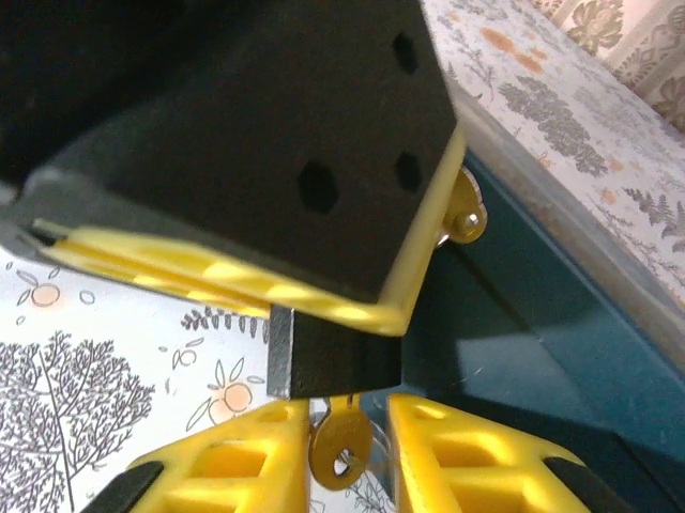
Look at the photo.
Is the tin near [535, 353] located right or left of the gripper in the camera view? right
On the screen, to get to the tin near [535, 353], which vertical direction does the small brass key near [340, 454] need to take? up
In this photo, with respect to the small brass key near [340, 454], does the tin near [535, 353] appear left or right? right
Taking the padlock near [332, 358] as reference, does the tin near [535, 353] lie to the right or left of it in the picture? right
